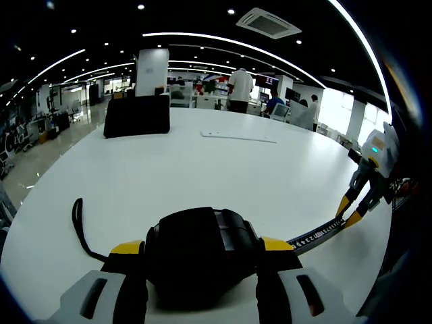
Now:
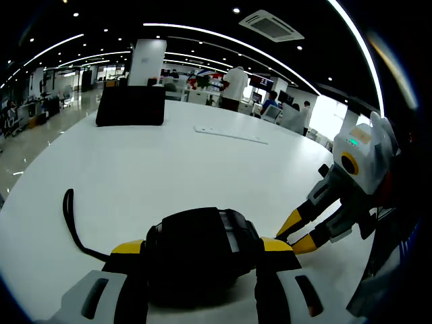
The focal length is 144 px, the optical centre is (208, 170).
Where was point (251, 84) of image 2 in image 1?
[257, 85]
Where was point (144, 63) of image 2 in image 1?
[148, 73]
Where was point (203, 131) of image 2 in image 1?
[210, 135]
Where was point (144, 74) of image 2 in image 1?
[150, 84]
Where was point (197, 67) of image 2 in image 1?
[202, 72]
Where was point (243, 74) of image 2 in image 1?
[246, 75]
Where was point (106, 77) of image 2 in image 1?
[113, 90]
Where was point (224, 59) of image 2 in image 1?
[227, 61]
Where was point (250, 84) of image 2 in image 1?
[255, 84]
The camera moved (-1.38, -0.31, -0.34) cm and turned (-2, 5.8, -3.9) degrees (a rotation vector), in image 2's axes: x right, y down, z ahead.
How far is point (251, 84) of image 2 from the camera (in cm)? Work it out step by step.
Same point in image 1: (257, 85)
Lens distortion: too large to triangulate
Depth ≈ 325.4 cm
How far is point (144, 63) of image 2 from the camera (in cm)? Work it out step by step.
Same point in image 1: (148, 73)
Lens distortion: too large to triangulate
Depth ≈ 382.6 cm
